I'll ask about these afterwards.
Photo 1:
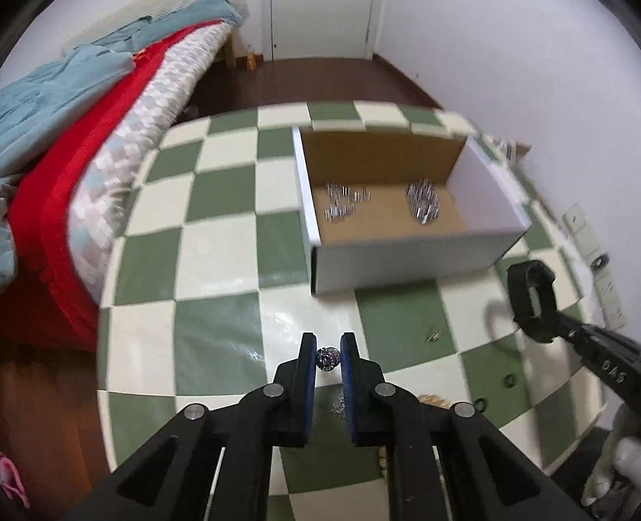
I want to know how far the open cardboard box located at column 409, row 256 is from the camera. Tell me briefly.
It's 15.9 centimetres away.
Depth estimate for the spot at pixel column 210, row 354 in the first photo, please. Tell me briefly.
The depth is 16.4 centimetres.
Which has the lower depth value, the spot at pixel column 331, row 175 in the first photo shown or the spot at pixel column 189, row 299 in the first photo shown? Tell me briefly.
Closer: the spot at pixel column 189, row 299 in the first photo shown
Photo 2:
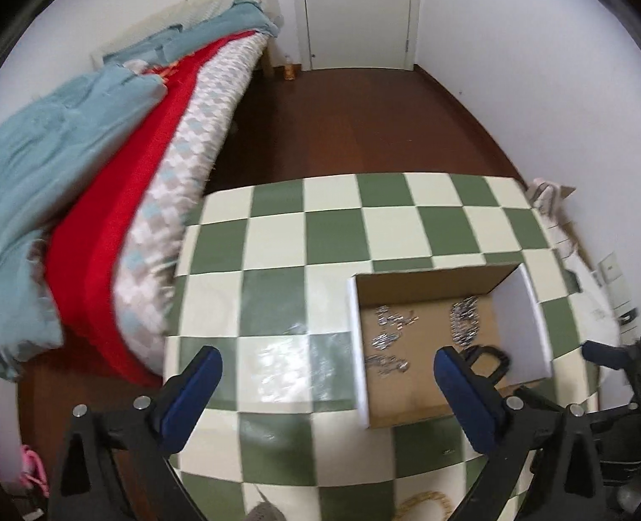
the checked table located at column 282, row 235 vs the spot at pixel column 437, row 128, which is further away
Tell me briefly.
The spot at pixel column 437, row 128 is more distant.
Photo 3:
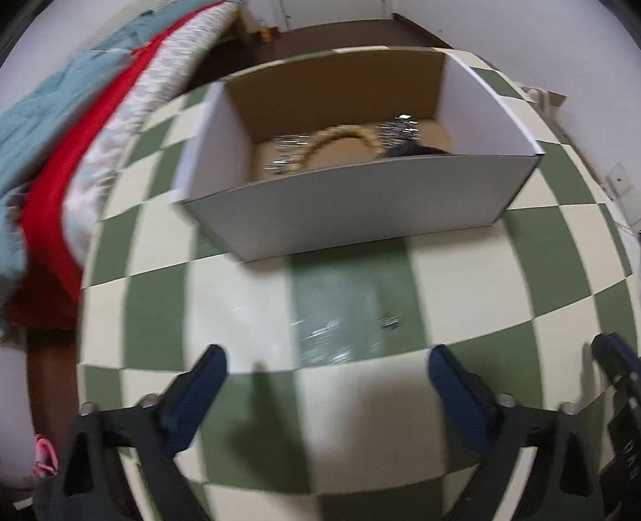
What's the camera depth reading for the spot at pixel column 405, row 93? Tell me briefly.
Estimated at 16.2 centimetres.
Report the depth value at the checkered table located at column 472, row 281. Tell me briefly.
Looks like 13.0 centimetres.
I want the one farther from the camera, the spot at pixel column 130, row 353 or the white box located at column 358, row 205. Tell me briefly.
The spot at pixel column 130, row 353, by depth.
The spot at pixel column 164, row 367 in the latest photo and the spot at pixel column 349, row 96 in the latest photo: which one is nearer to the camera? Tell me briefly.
The nearer one is the spot at pixel column 164, row 367 in the latest photo.
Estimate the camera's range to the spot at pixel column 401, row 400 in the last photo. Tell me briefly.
Around 11.3 centimetres.
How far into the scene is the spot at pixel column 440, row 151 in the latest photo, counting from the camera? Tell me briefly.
Roughly 14.0 centimetres.
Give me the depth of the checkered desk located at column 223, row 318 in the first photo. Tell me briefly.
Maybe 17.8 centimetres.
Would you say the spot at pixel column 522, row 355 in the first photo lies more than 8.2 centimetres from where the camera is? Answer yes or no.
Yes.
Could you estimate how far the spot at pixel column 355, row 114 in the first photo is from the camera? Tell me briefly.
It's roughly 32.8 centimetres from the lens.
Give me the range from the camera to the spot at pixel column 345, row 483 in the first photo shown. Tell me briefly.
Maybe 12.3 centimetres.
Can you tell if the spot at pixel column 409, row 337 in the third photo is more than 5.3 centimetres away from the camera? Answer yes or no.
Yes.
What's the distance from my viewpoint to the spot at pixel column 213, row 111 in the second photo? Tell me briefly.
About 51.6 centimetres from the camera.
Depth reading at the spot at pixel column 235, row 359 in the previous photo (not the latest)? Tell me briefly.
23.3 centimetres from the camera.
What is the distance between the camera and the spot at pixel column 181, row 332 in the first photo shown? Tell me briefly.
It's about 17.0 centimetres away.
